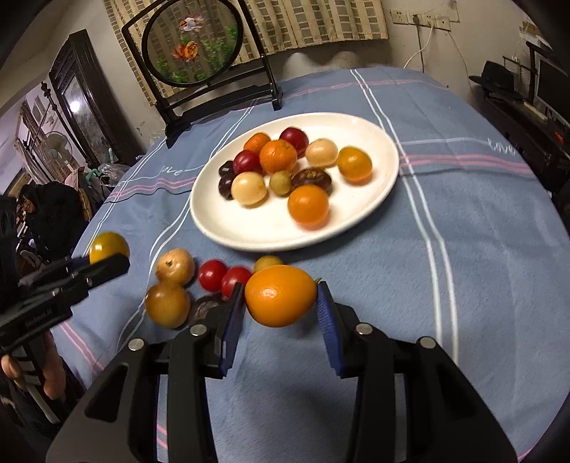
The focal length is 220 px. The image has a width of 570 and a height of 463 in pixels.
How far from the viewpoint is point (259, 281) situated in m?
0.112

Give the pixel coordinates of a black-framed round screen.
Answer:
(192, 46)

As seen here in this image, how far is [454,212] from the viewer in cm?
16.7

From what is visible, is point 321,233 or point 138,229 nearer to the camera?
point 321,233

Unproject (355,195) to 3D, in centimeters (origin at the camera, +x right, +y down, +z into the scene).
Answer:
(7.6, -3.9, 21.6)

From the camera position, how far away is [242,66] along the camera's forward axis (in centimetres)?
87.6

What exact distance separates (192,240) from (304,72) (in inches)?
43.70

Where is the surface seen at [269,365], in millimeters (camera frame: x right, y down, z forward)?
(-10, 99, 143)

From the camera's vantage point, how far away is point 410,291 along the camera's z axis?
143 millimetres

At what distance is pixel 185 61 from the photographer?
0.416m

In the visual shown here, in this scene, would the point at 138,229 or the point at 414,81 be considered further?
the point at 414,81

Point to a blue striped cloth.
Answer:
(481, 221)

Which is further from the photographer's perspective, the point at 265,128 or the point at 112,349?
the point at 265,128

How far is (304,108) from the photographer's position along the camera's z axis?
41.2cm

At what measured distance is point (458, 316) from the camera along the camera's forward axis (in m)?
0.114

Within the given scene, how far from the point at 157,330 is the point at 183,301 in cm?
6.1

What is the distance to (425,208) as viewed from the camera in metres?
0.183

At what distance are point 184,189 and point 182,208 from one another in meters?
0.050

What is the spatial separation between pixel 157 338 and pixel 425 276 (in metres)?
0.255
